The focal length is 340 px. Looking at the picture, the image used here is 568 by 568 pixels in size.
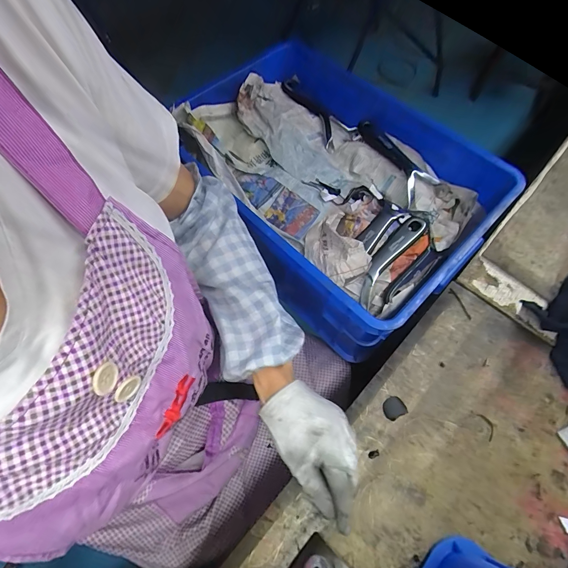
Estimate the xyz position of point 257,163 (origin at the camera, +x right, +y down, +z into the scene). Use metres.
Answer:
(-0.046, -0.211, 0.596)

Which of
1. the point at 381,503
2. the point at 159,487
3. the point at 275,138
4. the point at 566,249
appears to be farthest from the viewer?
the point at 275,138

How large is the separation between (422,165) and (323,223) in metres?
0.211

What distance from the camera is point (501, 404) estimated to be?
39.8cm

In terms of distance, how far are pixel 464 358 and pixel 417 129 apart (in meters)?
0.374

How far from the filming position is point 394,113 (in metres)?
0.572

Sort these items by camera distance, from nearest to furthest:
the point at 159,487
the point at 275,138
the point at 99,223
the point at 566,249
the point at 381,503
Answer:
the point at 99,223, the point at 381,503, the point at 159,487, the point at 566,249, the point at 275,138

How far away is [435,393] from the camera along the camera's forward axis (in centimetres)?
40.1

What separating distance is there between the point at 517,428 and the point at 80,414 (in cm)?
43.5

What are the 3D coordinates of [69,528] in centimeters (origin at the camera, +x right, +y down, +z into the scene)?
(-15.5, 17.6, 24.5)

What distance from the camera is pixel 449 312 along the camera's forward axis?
1.466 ft

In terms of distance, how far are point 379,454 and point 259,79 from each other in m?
0.663

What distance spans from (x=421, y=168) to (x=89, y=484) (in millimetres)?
607

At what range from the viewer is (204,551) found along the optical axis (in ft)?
1.529

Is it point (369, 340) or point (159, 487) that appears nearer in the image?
point (159, 487)

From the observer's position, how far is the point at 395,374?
0.410m

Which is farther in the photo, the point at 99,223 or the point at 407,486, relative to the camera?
the point at 407,486

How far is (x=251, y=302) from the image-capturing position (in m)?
0.357

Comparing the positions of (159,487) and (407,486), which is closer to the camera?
(407,486)

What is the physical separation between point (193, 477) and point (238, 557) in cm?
12.1

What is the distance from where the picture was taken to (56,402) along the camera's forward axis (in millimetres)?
184

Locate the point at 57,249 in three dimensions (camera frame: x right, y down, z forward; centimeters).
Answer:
(-13.1, -2.0, 19.7)

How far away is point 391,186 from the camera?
1.976 feet
